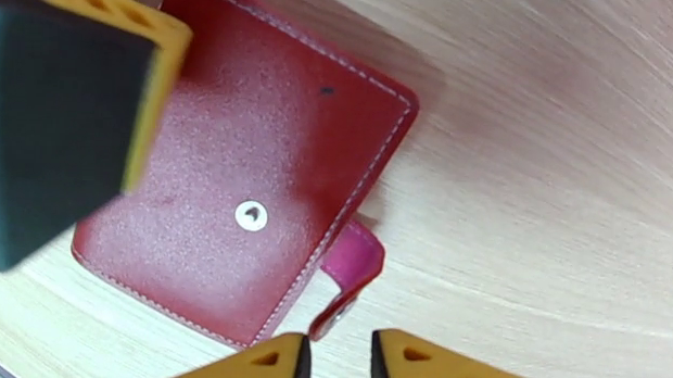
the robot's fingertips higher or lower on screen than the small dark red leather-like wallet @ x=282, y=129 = lower
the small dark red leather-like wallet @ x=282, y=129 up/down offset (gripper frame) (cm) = up: 2.8
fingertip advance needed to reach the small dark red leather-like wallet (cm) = 4.8
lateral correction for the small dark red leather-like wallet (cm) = left: 1.6
